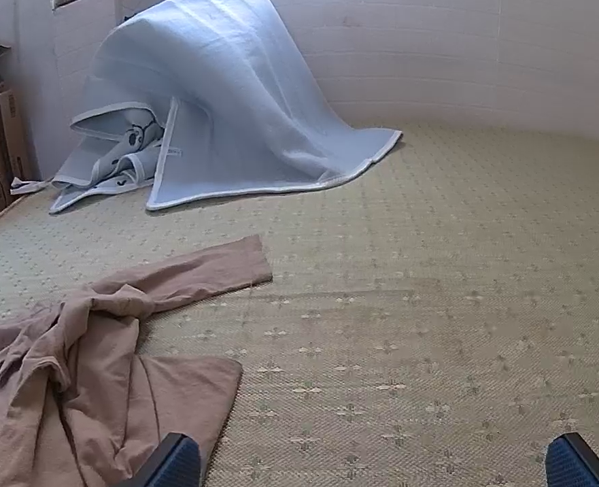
camera depth of the spot at (x=325, y=169)	69.7 cm
which nearer the spot at (x=417, y=322) vs the spot at (x=429, y=60)	The spot at (x=417, y=322)
front-most of the spot at (x=95, y=214), the spot at (x=69, y=130)	The spot at (x=95, y=214)
the spot at (x=495, y=204) depth estimate	56.6 cm
the spot at (x=249, y=254) z distance from camera	46.8 cm
the spot at (x=417, y=322)–the spot at (x=495, y=204) distance	32.3 cm
